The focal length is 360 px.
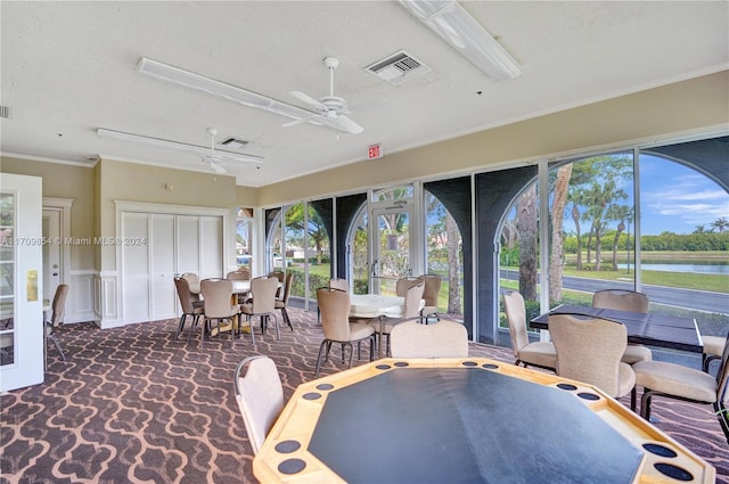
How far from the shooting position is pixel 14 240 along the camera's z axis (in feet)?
12.0

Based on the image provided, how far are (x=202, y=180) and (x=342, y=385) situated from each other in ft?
24.0

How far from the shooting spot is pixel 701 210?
3646mm

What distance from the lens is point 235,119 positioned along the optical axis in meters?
4.80

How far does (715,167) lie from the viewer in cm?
358

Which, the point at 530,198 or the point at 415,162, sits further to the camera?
the point at 415,162

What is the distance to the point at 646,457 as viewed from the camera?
3.69 ft

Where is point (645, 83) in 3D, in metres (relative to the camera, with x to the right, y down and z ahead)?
(2.98, -1.68, 3.79)

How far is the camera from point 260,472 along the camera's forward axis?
41.6 inches

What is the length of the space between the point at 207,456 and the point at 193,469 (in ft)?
0.50

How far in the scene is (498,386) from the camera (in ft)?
5.71

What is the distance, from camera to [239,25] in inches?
108

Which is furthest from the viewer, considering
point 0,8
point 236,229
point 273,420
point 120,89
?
point 236,229

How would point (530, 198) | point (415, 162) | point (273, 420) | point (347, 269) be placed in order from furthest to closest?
1. point (347, 269)
2. point (415, 162)
3. point (530, 198)
4. point (273, 420)

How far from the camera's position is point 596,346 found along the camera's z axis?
2428 millimetres

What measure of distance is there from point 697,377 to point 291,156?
6.29m

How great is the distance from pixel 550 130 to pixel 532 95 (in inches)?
26.6

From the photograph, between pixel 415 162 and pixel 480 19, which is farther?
pixel 415 162

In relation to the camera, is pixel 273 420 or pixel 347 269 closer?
pixel 273 420

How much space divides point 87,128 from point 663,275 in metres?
7.57

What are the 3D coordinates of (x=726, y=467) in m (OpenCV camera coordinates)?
(2.40, 1.50, 2.37)

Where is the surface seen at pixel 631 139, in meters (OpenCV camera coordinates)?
(2.95, -1.13, 3.94)

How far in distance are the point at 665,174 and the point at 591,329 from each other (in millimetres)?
2596
